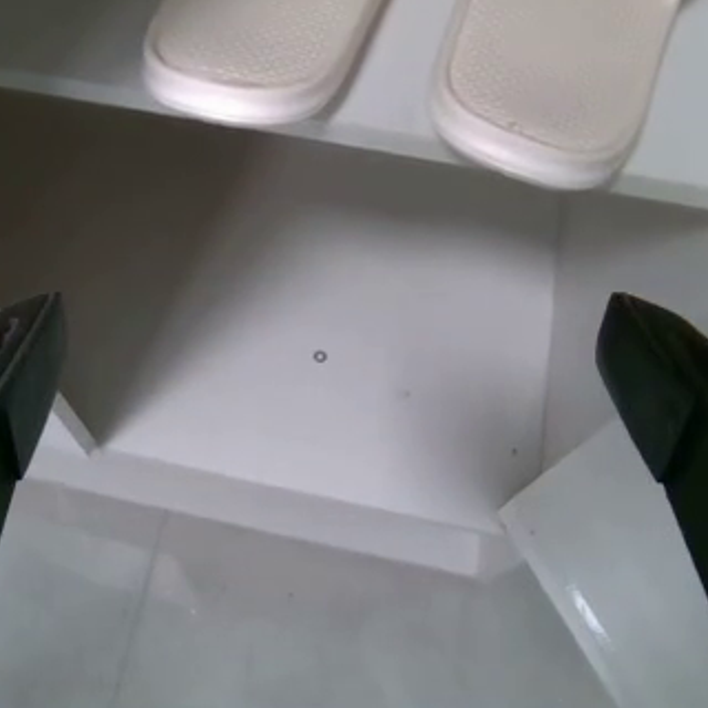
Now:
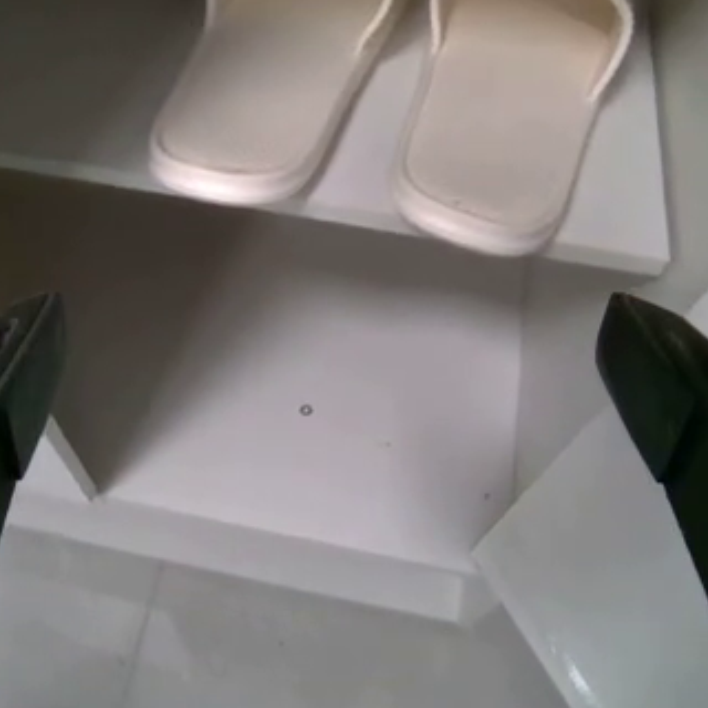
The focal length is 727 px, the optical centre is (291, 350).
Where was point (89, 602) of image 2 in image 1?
[90, 552]
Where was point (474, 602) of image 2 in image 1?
[494, 559]
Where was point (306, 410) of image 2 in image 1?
[320, 356]
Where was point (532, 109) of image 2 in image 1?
[600, 11]
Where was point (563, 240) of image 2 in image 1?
[631, 170]
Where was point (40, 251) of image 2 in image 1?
[30, 178]
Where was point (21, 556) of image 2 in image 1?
[18, 503]
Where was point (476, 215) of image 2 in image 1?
[533, 140]
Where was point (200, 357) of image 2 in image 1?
[205, 297]
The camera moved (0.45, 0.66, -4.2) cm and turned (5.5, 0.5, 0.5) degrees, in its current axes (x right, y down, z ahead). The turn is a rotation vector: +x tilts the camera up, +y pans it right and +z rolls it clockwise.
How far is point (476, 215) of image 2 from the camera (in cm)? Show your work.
Same point in image 1: (533, 140)
Lens distortion: small
With the camera's turn undone = (533, 140) rotated by (-5.5, -0.5, -0.5) degrees = (519, 212)
Disparity in x = 519 - 476 = 43 px
Pixels from centre = 519 - 291 = 228 px
Depth = (focal length * move right - pixels from centre * move ahead) / disparity = (727 * 0.45 - 228 * (-4.2)) / 43 = (327.15 - (-957.6)) / 43 = 1284.75 / 43 = 29.9 cm
